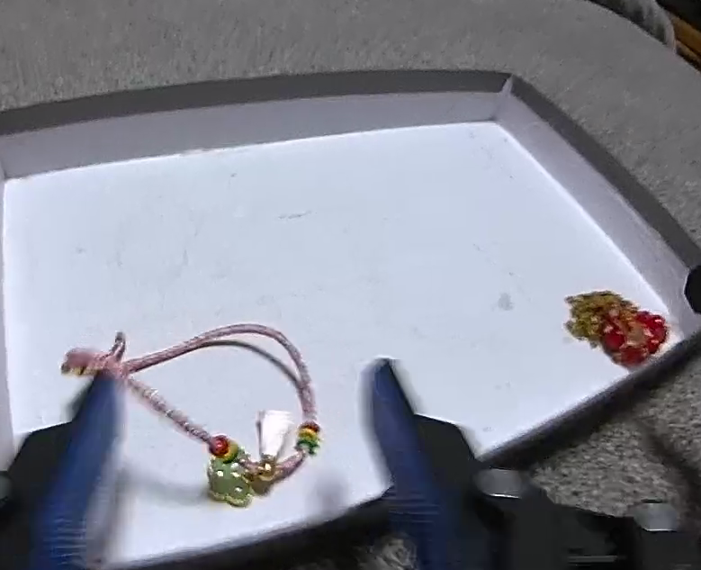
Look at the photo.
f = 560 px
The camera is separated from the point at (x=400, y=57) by 388 millimeters.
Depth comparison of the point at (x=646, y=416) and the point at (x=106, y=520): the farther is the point at (x=646, y=416).
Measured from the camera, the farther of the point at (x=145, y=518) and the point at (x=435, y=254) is the point at (x=435, y=254).
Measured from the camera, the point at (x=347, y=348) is 194 millimeters away.
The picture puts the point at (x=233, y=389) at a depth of 171 millimeters.
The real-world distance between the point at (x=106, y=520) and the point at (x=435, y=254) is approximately 165 millimeters.
